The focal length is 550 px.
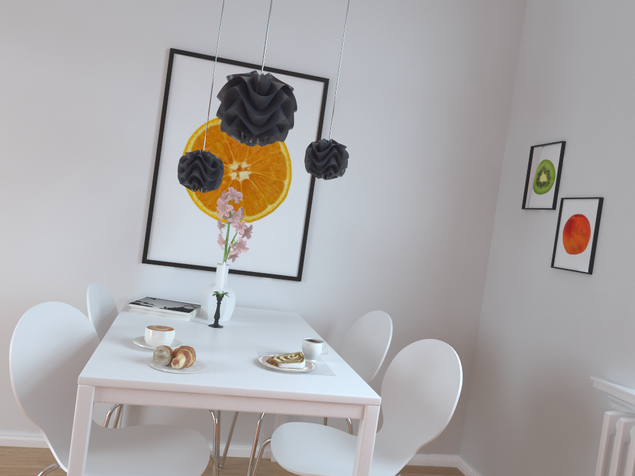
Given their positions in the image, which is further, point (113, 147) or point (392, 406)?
point (113, 147)

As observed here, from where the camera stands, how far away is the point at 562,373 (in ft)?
7.80

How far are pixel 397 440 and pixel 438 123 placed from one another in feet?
5.55

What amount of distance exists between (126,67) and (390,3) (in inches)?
54.7

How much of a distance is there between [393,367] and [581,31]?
178 cm

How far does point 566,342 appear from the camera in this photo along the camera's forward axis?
237 centimetres

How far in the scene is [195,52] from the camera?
8.84ft

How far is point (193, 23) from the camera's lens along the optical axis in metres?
2.69

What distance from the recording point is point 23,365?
163 centimetres

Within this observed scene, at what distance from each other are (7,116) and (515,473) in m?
2.90

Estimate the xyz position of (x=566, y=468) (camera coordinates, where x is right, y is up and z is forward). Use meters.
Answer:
(1.10, -0.98, 2.28)

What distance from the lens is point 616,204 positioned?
7.23ft

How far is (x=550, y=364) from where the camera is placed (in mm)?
2454

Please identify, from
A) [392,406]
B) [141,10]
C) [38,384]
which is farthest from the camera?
[141,10]

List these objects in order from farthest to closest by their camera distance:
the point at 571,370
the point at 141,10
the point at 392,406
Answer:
the point at 141,10
the point at 571,370
the point at 392,406

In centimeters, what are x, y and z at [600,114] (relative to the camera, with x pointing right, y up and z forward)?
(128, 50, 236)

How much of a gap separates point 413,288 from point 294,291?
2.16 feet

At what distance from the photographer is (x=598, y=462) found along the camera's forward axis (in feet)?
6.37

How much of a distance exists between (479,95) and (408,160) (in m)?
0.54

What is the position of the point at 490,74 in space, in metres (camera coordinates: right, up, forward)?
(1.04, 0.86, 3.01)

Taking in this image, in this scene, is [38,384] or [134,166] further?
[134,166]

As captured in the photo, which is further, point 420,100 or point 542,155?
point 420,100

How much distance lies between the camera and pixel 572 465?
2.25 metres
